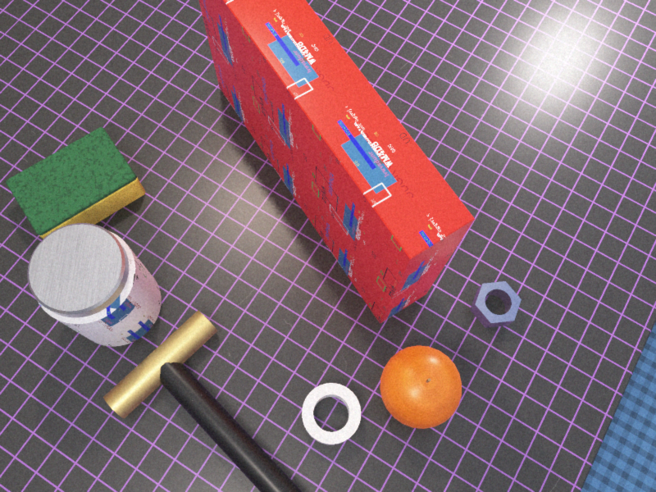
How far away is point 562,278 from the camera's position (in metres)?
0.61

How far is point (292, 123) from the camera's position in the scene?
0.49 metres

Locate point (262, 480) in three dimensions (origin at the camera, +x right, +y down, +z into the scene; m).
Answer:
(-0.054, 0.195, 0.518)

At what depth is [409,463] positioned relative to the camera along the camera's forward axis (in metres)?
0.55

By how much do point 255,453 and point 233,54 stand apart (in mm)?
344

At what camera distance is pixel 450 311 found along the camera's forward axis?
1.961 feet

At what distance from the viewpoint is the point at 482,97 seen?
68.2 centimetres

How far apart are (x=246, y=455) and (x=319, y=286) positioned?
17.0 centimetres

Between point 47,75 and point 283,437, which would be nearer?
point 283,437

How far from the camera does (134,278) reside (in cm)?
49.8

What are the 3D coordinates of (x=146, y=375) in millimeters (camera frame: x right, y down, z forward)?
(-159, 114, 543)

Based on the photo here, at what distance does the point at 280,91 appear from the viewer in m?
0.47

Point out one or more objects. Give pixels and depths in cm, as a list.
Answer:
- nut (506,298): 59.2 cm
- box (336,148): 43.8 cm
- sponge (76,184): 58.8 cm

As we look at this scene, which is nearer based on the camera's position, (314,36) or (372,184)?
(372,184)

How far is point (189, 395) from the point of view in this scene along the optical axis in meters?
0.54

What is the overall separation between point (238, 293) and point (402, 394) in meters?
0.19

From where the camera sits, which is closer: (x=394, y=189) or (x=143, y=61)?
(x=394, y=189)

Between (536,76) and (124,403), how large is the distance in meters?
0.55
